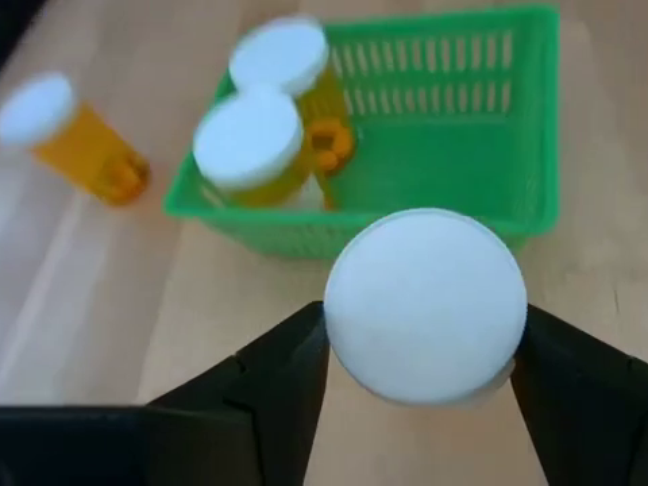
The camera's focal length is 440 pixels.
How far does the point at (444, 219) sit from the carried bottle seen at (425, 307)?
Answer: about 0.022 m
Distance from the point at (226, 239) to the point at (496, 218)?
Answer: about 0.141 m
Find the real distance, not the image one, between the point at (336, 285) and the point at (173, 191).
Answer: about 0.111 m
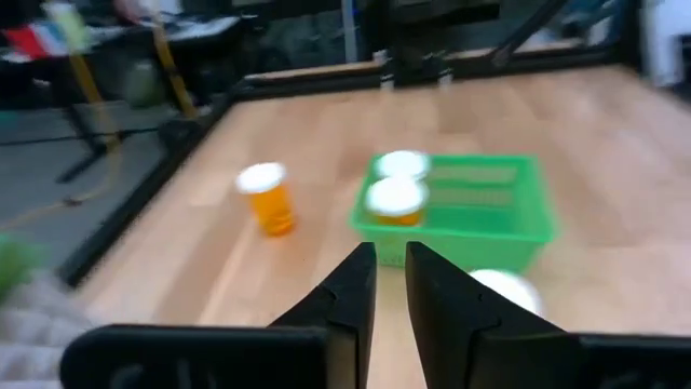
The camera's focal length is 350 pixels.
How far does the point at (17, 321) sit from the point at (212, 39)?
Answer: about 1.840 m
Distance from the basket seen at (459, 241) to the point at (267, 311)?
Answer: about 0.166 m
Find the real distance, not the image one, between the point at (463, 289) and the point at (157, 275).
Answer: about 0.349 m
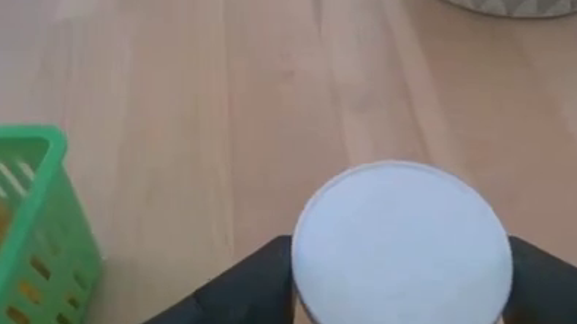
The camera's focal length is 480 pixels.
How far does the bottle seen at (400, 285) sit from the point at (81, 253)?
Answer: about 0.110 m
Distance from the point at (544, 276) to the point at (514, 263)?
Answer: about 0.008 m
Find the real distance, not the image one, between the point at (92, 280) and the point at (536, 88).
Answer: about 0.194 m
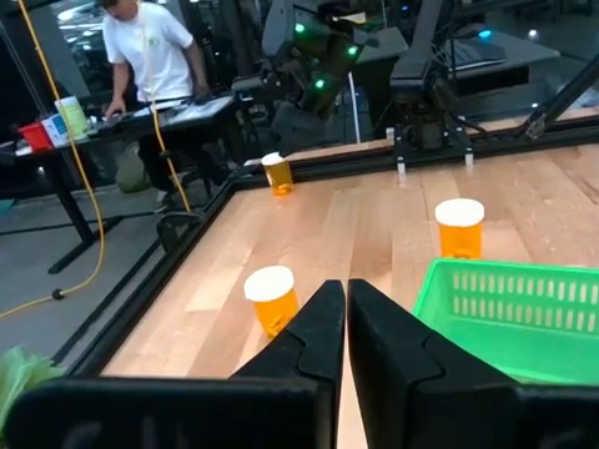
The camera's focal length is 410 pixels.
How far does the point at (182, 141) sit from the point at (20, 372)?
Answer: about 1.994 m
Distance from the point at (290, 313) to the point at (265, 161)?
Answer: about 0.379 m
Find the real distance, not the image one, between the point at (1, 201) and the point at (418, 84).
Answer: about 4.547 m
